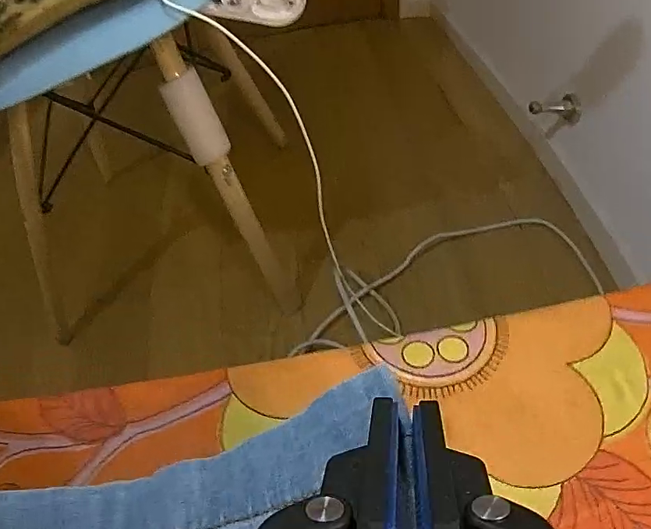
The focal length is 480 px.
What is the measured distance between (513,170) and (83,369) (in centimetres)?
86.8

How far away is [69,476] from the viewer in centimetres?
18.3

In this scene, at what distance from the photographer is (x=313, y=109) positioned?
107.9 cm

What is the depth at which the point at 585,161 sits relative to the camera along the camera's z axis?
73.6cm

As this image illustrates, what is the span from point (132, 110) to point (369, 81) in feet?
2.02

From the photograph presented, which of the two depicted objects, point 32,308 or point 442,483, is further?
point 32,308

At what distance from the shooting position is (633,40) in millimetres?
527

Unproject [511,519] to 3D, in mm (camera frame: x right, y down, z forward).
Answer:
(30, 43, 69)

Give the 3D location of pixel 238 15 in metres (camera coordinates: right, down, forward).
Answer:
(-0.079, -0.209, 0.365)

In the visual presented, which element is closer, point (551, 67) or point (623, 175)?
point (623, 175)

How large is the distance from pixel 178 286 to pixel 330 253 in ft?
0.86

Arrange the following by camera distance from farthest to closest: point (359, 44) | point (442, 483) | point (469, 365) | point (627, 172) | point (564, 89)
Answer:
point (359, 44), point (564, 89), point (627, 172), point (469, 365), point (442, 483)

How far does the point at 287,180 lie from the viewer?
3.043 ft

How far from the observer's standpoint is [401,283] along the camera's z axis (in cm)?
74.5

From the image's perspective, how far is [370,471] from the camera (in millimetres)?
89

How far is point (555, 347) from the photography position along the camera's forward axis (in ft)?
0.65

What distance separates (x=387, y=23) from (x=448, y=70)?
0.36 meters

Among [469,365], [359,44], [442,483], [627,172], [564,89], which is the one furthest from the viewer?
[359,44]

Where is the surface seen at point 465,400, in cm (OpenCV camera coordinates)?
(5.6, 5.6, 18.7)

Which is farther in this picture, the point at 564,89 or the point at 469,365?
the point at 564,89

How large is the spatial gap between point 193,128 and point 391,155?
0.49 meters

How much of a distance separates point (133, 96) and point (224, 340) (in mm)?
848

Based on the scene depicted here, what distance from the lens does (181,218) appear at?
0.90 m
